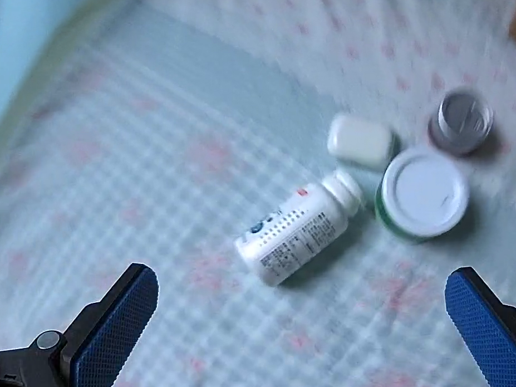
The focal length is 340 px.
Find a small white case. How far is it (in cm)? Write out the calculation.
Pixel: (358, 140)
Edges: (355, 166), (369, 120)
Size in pixels = sqrt((369 - 355)^2 + (166 - 120)^2) = 48 px
Real size ≈ 4.3 cm
Depth = focal length * real size / size in pixels = 340 * 4.3 / 48 = 30.5 cm
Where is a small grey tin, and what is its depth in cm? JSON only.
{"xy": [461, 123], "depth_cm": 27.4}
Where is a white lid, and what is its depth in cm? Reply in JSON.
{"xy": [423, 195], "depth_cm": 24.7}
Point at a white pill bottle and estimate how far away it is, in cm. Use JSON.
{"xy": [296, 233], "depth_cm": 25.4}
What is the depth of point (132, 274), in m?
0.095
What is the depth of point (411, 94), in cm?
32.2
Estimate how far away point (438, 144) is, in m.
0.301
